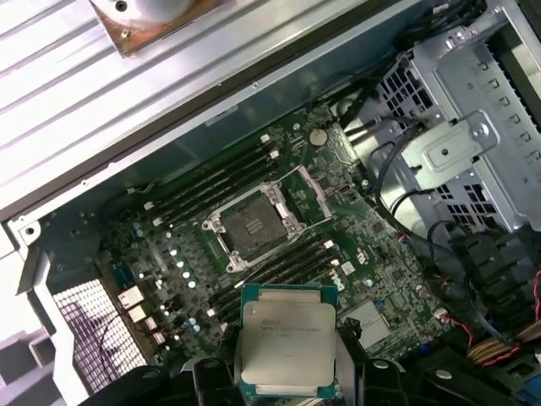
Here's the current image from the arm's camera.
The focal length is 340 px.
depth at the spot at pixel 101,85	40.4 centimeters.
depth at the spot at pixel 194,55	40.8 centimeters.
depth at the spot at pixel 425,28	30.4 centimeters.
